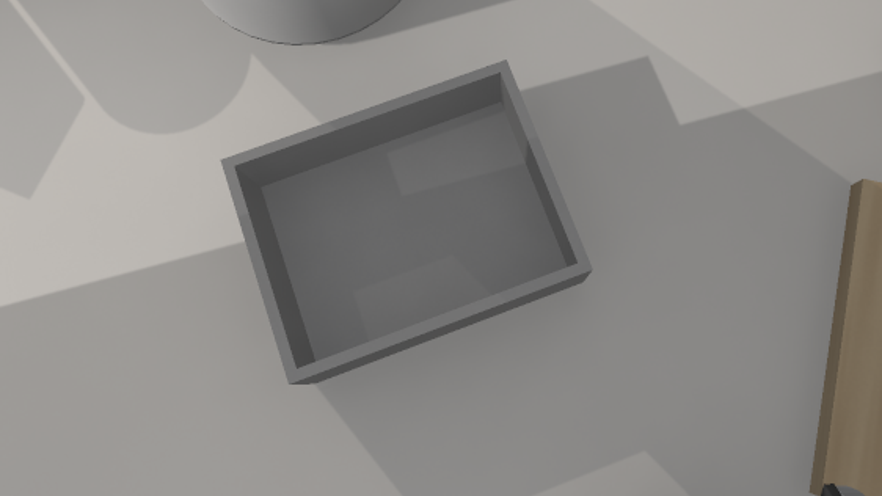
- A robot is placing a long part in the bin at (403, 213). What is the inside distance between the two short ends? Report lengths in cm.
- 6.3 centimetres
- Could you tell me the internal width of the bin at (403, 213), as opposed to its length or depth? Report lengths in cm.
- 4.8 centimetres
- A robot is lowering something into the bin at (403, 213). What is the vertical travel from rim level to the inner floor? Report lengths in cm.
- 1.6 centimetres
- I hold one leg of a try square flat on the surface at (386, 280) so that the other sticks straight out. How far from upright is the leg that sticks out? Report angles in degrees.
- 0 deg
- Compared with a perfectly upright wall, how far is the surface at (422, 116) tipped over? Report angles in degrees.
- 0 deg
